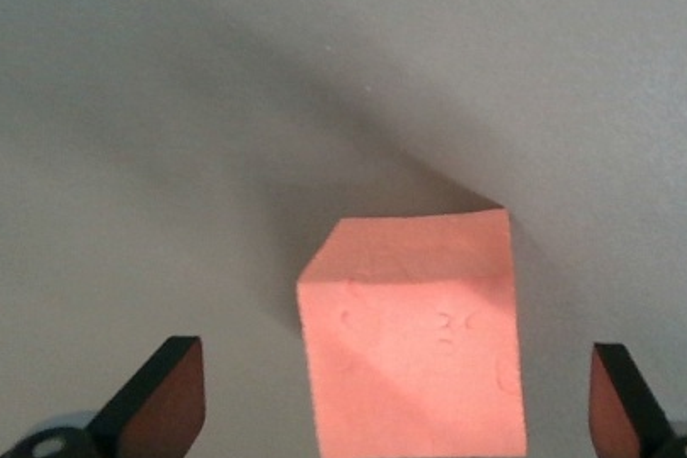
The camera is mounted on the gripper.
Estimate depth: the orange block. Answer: Roughly 0.180 m from the viewpoint.
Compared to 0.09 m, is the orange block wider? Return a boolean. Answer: False
